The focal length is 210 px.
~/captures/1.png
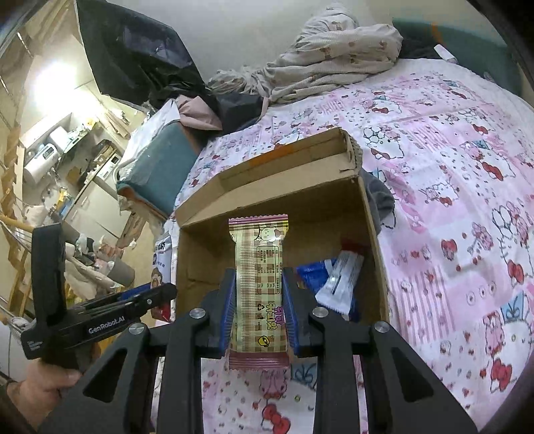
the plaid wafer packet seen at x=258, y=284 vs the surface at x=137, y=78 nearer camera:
the plaid wafer packet seen at x=258, y=284
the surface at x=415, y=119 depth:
35.4 cm
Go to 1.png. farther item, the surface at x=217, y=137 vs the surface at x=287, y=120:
the surface at x=217, y=137
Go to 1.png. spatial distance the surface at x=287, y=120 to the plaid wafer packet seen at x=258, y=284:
74.1 cm
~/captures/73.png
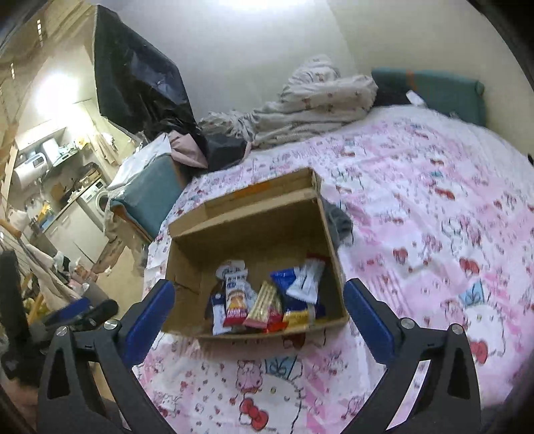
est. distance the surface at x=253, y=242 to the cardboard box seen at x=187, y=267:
14.2 cm
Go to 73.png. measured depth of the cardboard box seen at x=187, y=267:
39.2 cm
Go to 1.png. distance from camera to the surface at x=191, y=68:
85.5 cm
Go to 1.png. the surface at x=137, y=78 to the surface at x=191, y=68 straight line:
37.2 cm
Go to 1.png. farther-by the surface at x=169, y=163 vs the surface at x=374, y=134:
30.4 cm
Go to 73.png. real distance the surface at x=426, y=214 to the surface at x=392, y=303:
20.7 cm
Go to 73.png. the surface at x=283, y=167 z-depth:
74.1 cm
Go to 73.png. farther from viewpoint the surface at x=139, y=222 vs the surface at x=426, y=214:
the surface at x=139, y=222
